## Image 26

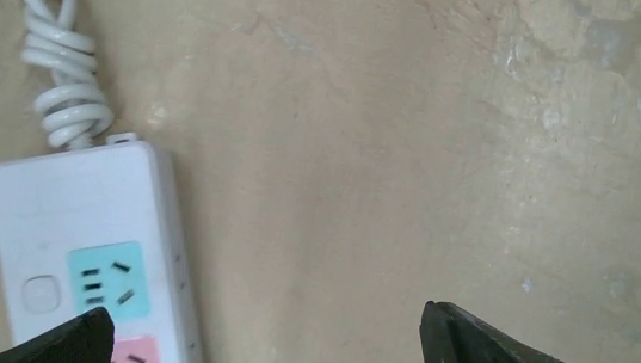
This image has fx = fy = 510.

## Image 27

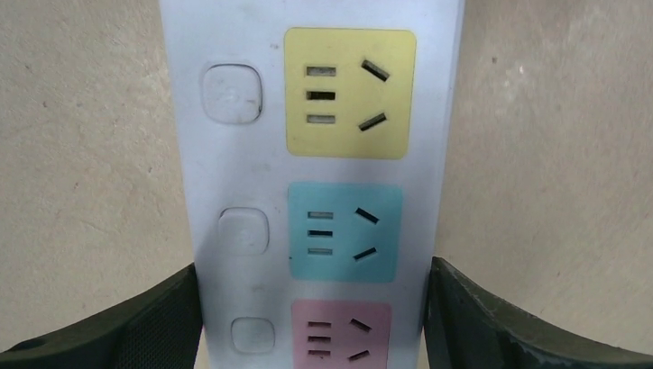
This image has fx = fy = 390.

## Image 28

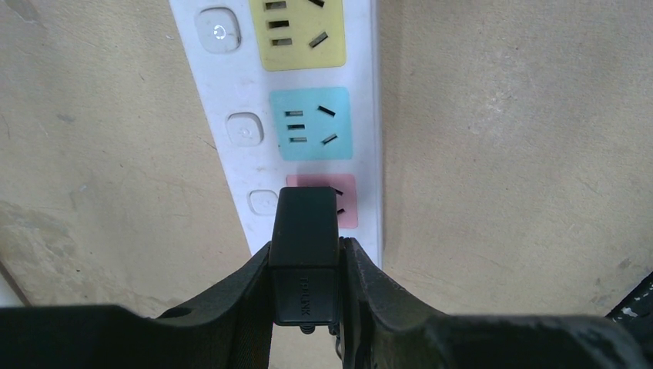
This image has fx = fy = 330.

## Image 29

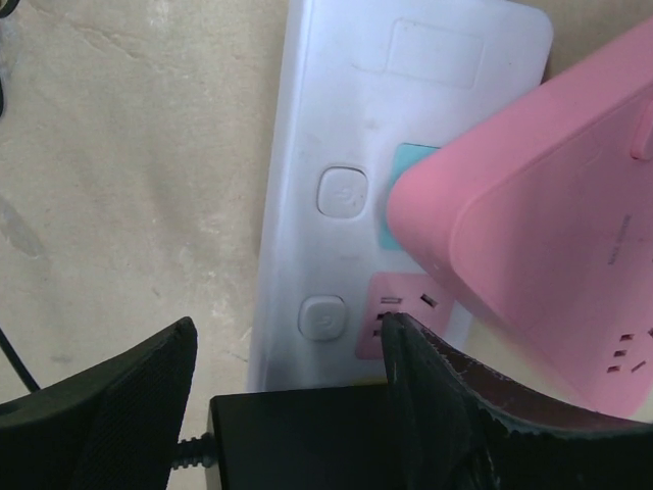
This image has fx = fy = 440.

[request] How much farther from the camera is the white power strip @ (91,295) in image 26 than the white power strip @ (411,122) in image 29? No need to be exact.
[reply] 95 mm.
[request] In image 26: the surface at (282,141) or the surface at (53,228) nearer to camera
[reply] The surface at (53,228).
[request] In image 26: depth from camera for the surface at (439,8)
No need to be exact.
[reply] 259 mm.
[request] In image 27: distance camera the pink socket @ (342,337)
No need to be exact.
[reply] 123 mm.
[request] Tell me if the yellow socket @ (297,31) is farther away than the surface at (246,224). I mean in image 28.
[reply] Nope.
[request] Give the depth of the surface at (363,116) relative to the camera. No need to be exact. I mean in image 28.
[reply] 140 mm.
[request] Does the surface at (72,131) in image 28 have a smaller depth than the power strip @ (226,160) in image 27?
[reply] Nope.
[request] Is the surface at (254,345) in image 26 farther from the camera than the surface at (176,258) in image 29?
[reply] Yep.
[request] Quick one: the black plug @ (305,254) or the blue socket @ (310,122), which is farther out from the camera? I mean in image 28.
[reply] The blue socket.
